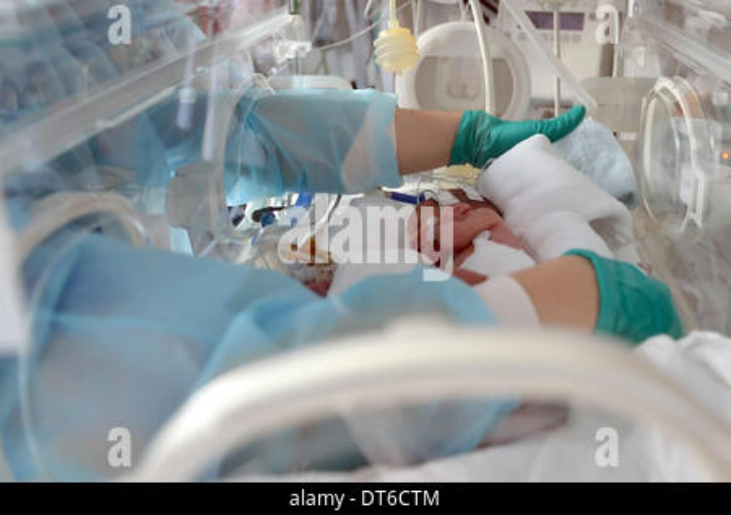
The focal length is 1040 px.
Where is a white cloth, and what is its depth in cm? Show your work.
Location: (554, 203)
Edge pixels: (491, 166), (626, 246)
Size in the image = √((626 − 491)² + (246 − 166)²) = 157 px
Real size ≈ 17.5 cm
Depth = focal length × real size ÷ size in the image = 1040 × 17.5 ÷ 157 = 115.9 cm
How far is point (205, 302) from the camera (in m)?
0.802
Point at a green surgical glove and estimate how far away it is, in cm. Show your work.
Location: (504, 134)
Edge pixels: (452, 147), (585, 114)
Size in the image = √((585 − 452)² + (147 − 114)²) = 137 px
Real size ≈ 16.8 cm
Depth = focal length × real size ÷ size in the image = 1040 × 16.8 ÷ 137 = 127.5 cm
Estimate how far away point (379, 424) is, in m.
0.760
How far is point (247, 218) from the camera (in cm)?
127.6
